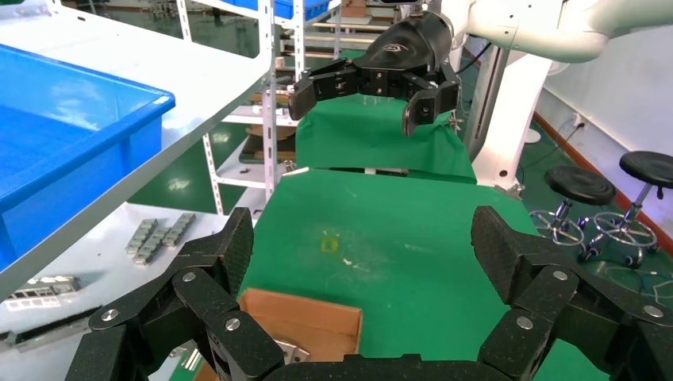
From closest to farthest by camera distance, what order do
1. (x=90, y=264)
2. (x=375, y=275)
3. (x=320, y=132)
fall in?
(x=375, y=275) → (x=90, y=264) → (x=320, y=132)

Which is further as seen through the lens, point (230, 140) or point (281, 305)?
point (230, 140)

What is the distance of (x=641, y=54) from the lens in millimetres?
2196

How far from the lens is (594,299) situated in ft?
0.331

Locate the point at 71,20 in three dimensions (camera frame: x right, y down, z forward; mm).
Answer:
(-529, -348, 682)

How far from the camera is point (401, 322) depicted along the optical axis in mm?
537

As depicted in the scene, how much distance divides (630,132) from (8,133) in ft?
9.655

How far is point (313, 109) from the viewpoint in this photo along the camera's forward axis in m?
1.318

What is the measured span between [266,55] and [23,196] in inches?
20.97

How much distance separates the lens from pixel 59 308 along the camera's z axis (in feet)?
2.195

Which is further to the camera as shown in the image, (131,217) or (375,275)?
(131,217)

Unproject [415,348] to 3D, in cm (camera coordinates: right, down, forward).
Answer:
(11.4, 22.4, 50.3)

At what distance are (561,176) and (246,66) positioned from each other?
1669 millimetres

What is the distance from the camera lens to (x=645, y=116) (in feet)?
6.971

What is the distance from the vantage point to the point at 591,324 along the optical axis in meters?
0.097

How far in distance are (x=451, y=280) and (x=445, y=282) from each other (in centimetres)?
1.3

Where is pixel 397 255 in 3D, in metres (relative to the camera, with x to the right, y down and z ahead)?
(0.114, 0.115, 0.661)

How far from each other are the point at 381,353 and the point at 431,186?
48.7cm

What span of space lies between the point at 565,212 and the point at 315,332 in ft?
5.791

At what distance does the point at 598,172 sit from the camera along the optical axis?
247.9 centimetres

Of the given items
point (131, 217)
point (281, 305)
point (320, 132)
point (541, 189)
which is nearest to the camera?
point (281, 305)

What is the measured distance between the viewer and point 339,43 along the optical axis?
2151mm

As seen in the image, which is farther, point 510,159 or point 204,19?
point 204,19
